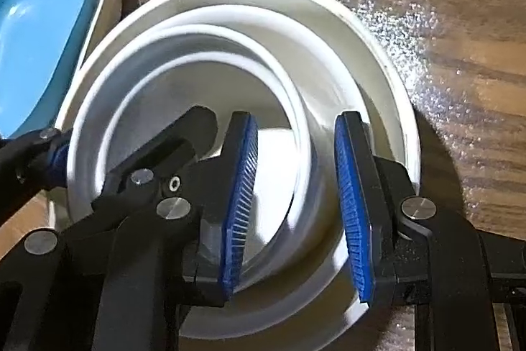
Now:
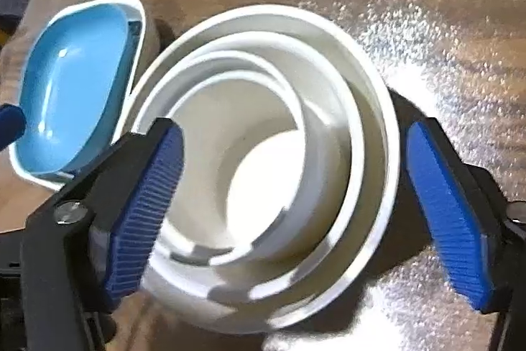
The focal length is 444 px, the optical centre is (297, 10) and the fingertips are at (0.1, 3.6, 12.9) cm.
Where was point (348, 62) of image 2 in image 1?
[354, 53]
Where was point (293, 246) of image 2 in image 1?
[291, 262]
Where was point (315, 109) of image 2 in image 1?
[310, 106]
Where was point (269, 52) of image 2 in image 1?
[258, 31]
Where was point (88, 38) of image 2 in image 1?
out of view
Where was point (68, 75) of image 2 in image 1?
[17, 36]
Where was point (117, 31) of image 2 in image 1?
out of view
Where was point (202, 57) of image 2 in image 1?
[174, 29]
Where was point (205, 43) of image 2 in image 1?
[178, 13]
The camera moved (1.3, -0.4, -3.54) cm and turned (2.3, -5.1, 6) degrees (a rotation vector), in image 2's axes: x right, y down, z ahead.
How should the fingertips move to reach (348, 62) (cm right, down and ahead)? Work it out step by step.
Match in image 1: (354, 53)
Lens distortion: small
With the camera's turn undone = (354, 53) rotated by (-2.3, 5.1, -6) degrees = (400, 63)
Shift in x = 400 − 348 = 52 px
Pixels from centre = 400 − 297 = 103 px
Depth = (focal length × move right − pixels from centre × move ahead) ÷ shift = (444 × 1.3 − 103 × (-3.54)) ÷ 52 = (577.2 − (-364.62)) ÷ 52 = 941.82 ÷ 52 = 18.1 cm
Right of the camera = (x − centre x) × depth ÷ focal length = (348 − 297) × 18.1 ÷ 444 = 2.1 cm
Down from the camera = (y − centre y) × depth ÷ focal length = (62 − 10) × 18.1 ÷ 444 = 2.1 cm
From the fingertips = (right, down, depth) − fingertips = (2.1, 2.1, 18.1) − (0.1, 3.6, 12.9) = (2.0, -1.5, 5.2) cm
Between the fingers? no
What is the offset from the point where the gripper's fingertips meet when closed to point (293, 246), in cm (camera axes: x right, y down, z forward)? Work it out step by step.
Match in image 1: (291, 262)
Lens distortion: too large to triangulate
Depth ≈ 14.2 cm
Right of the camera ≈ -0.1 cm
Down from the camera ≈ 8.4 cm
From the fingertips = (right, down, depth) − fingertips = (-0.1, 8.4, 14.2) − (0.1, 3.6, 12.9) = (-0.2, 4.8, 1.3) cm
Between the fingers? no
